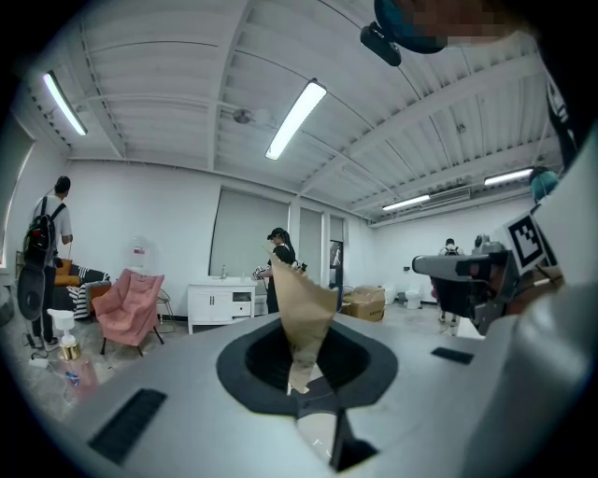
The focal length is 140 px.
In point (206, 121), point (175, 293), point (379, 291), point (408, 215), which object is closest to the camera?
point (206, 121)

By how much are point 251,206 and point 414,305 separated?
464.2 cm

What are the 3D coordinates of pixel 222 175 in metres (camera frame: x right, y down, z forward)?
(-1.612, -1.301, 2.541)

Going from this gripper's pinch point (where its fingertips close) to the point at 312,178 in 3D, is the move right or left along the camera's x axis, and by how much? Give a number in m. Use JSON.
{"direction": "right", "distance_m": 0.224}

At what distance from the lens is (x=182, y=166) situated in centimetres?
195.7

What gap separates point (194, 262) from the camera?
6.911 ft

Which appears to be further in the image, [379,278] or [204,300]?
[379,278]

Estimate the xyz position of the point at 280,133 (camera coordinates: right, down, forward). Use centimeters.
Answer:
(-23.7, -123.4, 140.1)

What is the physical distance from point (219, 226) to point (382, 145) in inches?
124.70

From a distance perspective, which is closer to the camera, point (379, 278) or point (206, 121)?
point (206, 121)

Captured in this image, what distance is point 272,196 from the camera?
3.079m

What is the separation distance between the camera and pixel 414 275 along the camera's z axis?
3427 mm

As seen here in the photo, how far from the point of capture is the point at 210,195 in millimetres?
2393

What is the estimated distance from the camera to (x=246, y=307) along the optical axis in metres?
1.968

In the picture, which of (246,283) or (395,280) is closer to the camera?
(246,283)

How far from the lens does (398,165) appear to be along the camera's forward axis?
2146 millimetres

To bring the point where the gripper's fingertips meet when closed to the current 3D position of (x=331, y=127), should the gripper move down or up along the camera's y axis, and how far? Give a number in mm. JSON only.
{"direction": "up", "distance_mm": 1580}

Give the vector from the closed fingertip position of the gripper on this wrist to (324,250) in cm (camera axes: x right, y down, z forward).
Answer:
(60.0, 24.9, 349.1)

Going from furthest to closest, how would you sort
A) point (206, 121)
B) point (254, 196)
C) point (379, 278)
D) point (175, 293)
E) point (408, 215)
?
point (379, 278) → point (408, 215) → point (254, 196) → point (175, 293) → point (206, 121)

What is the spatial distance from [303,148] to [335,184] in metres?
1.245

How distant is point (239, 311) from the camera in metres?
1.904

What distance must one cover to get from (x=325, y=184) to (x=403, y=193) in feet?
5.945

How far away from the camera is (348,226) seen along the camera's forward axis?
4.224 metres

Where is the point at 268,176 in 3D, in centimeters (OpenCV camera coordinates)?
(-68.5, -131.1, 278.1)

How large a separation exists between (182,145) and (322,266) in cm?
392.2

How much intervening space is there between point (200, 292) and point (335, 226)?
361.7 cm

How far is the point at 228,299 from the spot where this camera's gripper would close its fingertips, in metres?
2.210
